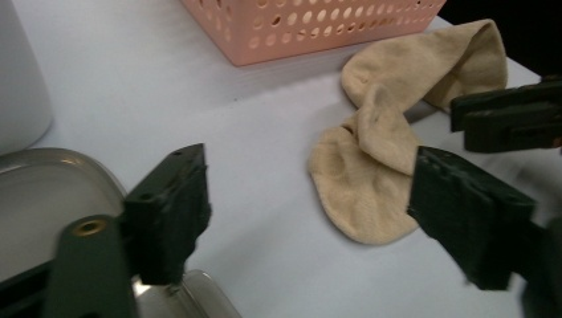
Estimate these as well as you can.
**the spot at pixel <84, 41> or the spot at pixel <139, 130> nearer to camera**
spot at pixel <139, 130>

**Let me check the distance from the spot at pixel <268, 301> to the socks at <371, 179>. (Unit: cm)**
9.2

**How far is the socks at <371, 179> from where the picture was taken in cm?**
17.6

